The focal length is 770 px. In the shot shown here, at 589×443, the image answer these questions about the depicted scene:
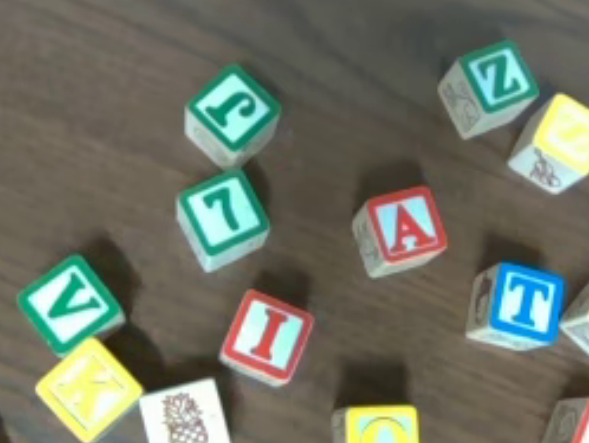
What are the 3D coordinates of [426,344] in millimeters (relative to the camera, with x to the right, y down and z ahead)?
(60, 56, 347)

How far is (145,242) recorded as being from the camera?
341mm

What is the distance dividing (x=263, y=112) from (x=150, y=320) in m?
0.102

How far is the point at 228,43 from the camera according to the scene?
373 millimetres

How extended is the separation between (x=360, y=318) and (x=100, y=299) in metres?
0.116

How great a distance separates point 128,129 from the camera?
13.96 inches

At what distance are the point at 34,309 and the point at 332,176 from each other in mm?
146

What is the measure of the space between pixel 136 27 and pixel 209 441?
0.641ft

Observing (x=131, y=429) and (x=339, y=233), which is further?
(x=339, y=233)

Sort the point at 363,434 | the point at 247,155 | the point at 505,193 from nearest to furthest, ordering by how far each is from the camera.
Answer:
the point at 363,434 → the point at 247,155 → the point at 505,193

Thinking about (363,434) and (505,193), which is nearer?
(363,434)

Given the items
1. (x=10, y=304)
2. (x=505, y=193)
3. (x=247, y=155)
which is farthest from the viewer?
(x=505, y=193)

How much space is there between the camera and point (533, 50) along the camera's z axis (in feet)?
1.300

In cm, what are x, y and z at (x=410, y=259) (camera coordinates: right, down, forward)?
(4.9, 1.7, 32.8)

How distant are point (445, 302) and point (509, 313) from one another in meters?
0.036

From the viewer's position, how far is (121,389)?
0.294 metres

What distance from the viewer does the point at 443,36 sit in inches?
15.38

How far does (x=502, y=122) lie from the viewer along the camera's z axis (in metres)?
0.375

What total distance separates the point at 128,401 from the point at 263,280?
0.084m

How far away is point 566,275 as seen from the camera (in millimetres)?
365

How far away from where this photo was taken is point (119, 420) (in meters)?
0.301

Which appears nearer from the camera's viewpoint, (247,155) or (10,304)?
(10,304)

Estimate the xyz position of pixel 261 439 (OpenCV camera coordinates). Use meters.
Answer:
(-0.014, 0.094, 0.325)
